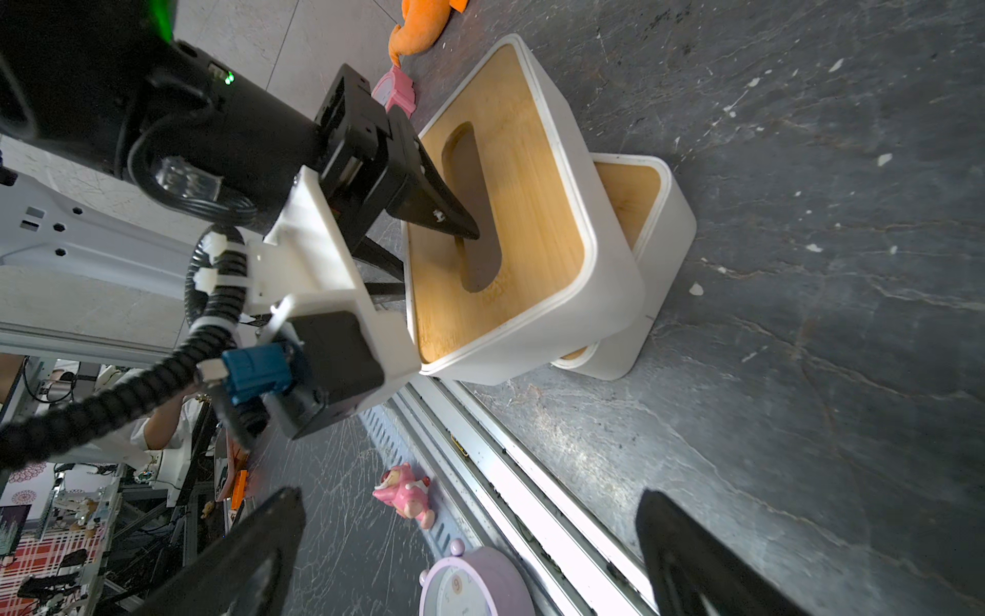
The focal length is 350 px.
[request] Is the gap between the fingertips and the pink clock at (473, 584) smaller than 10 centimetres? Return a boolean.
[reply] false
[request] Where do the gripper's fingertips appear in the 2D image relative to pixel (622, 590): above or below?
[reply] above
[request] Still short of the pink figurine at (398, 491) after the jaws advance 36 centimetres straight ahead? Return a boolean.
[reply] false
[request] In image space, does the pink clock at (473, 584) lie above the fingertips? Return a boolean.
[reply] false
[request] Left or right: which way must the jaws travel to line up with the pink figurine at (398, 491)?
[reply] left
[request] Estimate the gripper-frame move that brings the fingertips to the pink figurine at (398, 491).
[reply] left: 7.2 centimetres, then down: 19.2 centimetres, then forward: 15.0 centimetres
